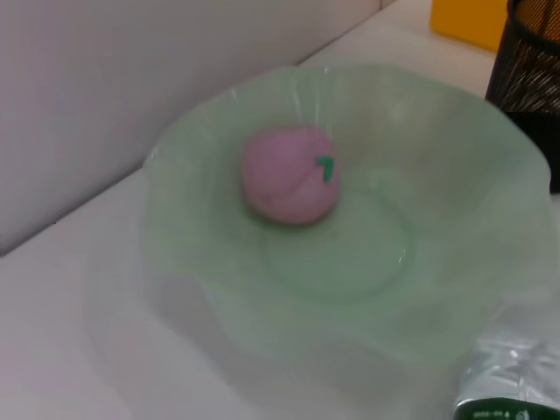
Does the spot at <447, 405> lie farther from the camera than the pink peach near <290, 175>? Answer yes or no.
No
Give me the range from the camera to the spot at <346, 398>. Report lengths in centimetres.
26.0 cm
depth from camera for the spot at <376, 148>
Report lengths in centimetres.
36.3 cm
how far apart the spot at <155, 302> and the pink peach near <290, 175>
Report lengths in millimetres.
106 mm
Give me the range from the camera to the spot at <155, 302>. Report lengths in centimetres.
30.3 cm
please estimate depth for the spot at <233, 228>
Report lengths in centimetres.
33.4 cm
